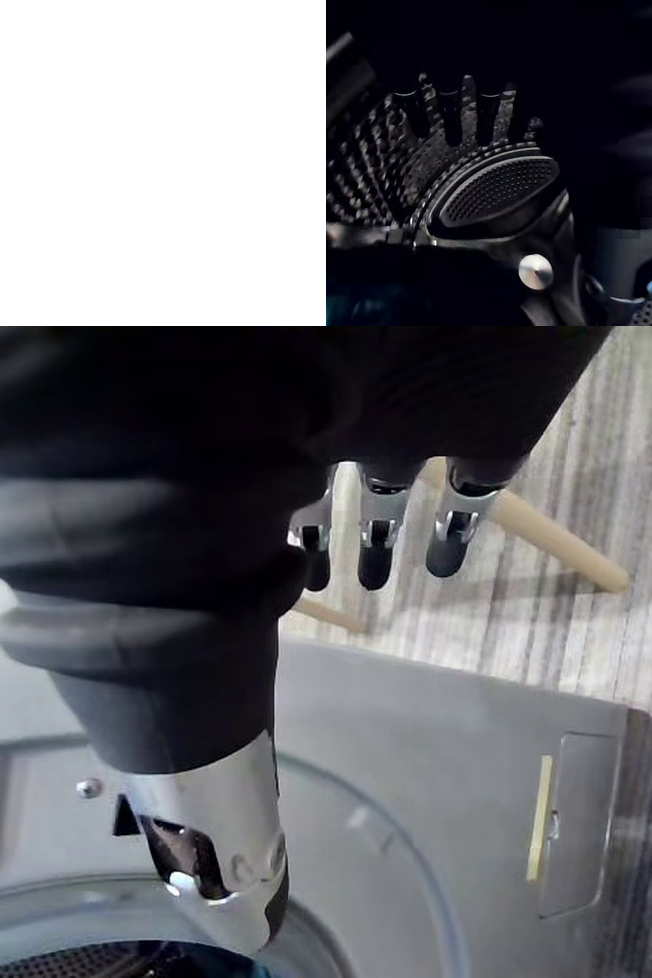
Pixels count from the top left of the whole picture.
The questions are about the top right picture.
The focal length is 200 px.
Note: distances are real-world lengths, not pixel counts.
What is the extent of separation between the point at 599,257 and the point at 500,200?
17.77 inches

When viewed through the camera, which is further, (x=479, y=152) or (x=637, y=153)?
(x=479, y=152)

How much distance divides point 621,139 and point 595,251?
0.074m

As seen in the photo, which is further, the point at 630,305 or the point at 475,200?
the point at 475,200

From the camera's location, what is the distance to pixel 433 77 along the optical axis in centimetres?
9.1

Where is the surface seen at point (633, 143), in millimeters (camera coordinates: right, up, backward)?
(43, 6, -60)

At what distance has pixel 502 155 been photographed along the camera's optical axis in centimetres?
54.7

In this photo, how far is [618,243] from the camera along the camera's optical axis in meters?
0.097

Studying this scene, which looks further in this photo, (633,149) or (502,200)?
(502,200)

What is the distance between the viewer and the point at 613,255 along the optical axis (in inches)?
4.09

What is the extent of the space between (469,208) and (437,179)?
0.112 m

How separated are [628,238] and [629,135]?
0.198 feet

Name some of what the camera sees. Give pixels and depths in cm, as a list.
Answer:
- drum paddle [498, 187]: 53.9 cm

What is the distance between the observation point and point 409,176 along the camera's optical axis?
18.39 inches

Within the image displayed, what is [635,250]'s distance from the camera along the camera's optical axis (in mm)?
98

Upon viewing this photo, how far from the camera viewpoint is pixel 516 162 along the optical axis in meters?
0.541

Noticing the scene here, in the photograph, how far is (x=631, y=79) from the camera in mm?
52

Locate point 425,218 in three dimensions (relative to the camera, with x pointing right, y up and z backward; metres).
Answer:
(-0.155, -0.136, -0.499)
